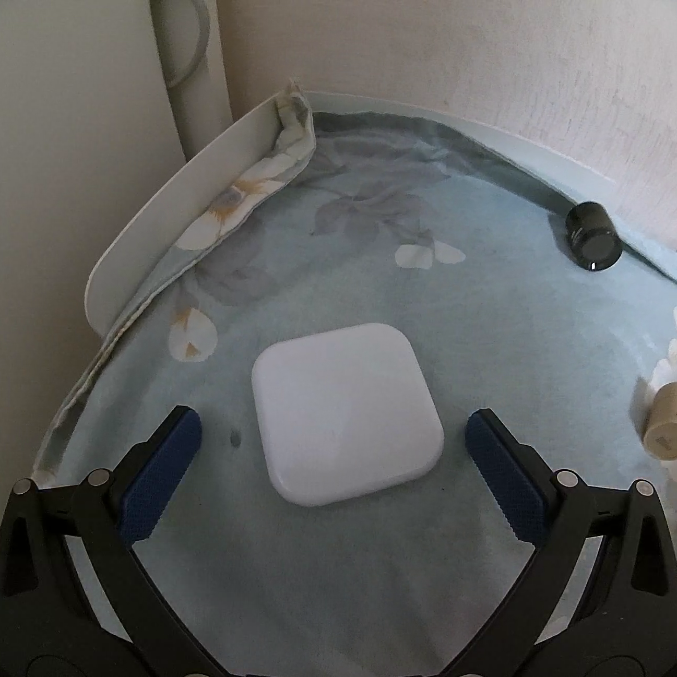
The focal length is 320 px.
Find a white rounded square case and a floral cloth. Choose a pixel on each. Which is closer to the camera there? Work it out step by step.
White rounded square case: at (345, 412), depth ≈ 11.1 cm
Floral cloth: at (387, 293), depth ≈ 14.6 cm
Compare the depths: 11.1 < 14.6
Closer to the camera: white rounded square case
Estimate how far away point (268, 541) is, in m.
0.093
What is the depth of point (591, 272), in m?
0.156
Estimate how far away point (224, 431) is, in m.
0.114
